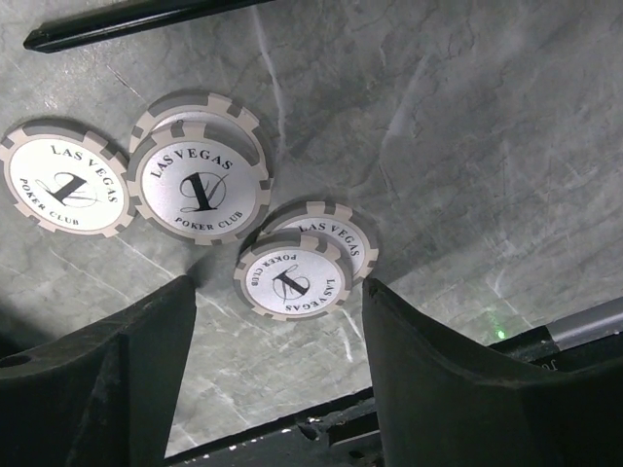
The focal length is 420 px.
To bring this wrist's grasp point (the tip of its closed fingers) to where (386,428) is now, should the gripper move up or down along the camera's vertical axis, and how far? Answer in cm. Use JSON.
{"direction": "down", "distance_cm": 3.0}

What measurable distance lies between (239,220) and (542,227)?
3.74 inches

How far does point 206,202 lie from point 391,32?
6.4 centimetres

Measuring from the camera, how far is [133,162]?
0.360ft

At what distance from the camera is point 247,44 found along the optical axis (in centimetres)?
9.8

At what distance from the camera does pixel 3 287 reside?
151 mm

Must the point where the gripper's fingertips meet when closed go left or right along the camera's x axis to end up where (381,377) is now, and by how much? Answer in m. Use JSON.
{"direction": "right", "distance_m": 0.030}

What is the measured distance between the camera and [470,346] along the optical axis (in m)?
0.086

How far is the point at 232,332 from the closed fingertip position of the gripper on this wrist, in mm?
36

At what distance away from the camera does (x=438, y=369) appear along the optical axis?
2.74 inches

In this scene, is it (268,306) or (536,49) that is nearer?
(536,49)

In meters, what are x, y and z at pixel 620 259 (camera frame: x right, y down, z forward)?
(0.104, 0.009, 0.146)

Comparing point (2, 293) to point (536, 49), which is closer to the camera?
point (536, 49)

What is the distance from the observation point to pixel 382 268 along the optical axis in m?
0.147

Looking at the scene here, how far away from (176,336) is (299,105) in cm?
7.4

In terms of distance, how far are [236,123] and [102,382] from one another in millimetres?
67

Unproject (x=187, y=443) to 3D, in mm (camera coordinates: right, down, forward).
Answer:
(-71, 119, 236)

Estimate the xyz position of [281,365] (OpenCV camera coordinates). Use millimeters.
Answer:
(-13, 58, 185)

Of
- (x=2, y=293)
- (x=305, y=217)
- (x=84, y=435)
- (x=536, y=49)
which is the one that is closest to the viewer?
(x=84, y=435)

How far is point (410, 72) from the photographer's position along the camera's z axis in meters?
0.103

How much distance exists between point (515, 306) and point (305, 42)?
4.89 inches

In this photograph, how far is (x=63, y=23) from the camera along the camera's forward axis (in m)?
0.092

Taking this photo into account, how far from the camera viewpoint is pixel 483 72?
0.341 feet

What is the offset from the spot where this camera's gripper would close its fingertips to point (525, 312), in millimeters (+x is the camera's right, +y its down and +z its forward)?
(94, 12, 15)

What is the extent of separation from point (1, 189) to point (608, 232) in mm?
190

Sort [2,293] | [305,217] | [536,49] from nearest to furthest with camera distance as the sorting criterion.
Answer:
[536,49], [305,217], [2,293]

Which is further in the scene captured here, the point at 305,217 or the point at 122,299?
the point at 122,299
